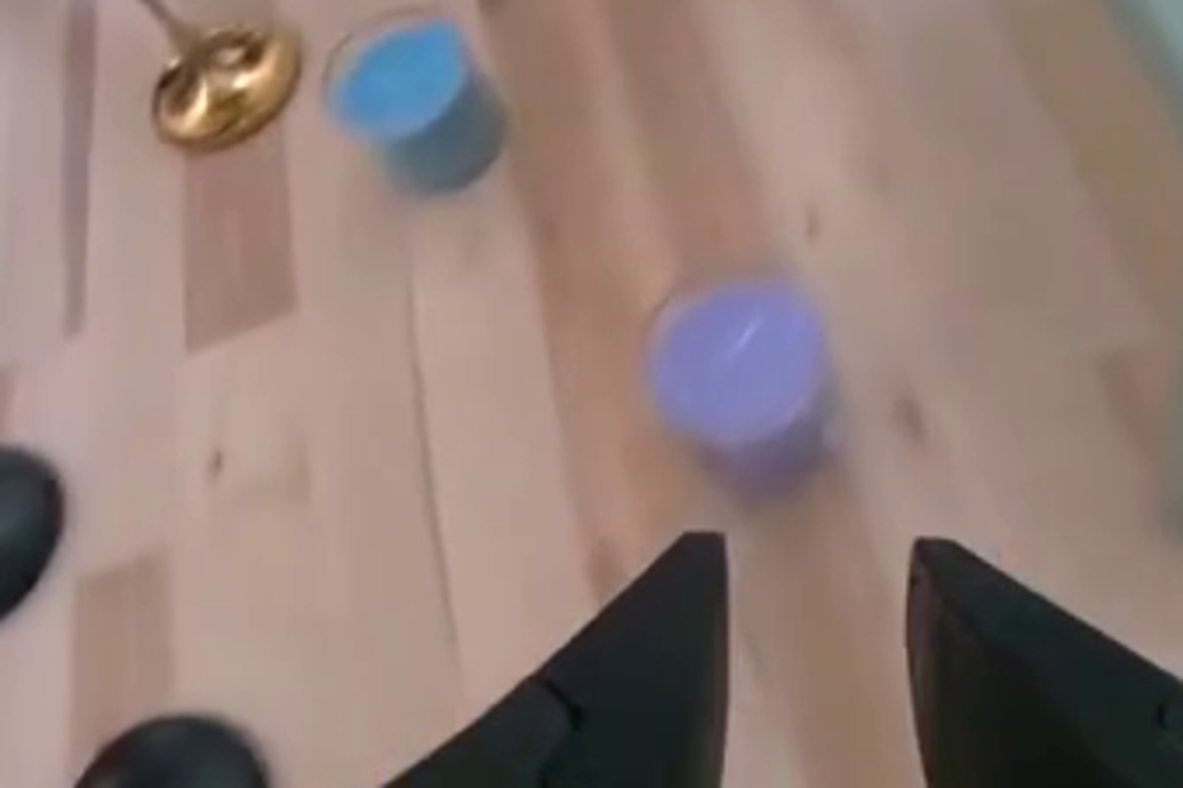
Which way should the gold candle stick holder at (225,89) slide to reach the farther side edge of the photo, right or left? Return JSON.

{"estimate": "right"}

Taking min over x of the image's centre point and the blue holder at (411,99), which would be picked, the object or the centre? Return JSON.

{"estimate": "the object"}

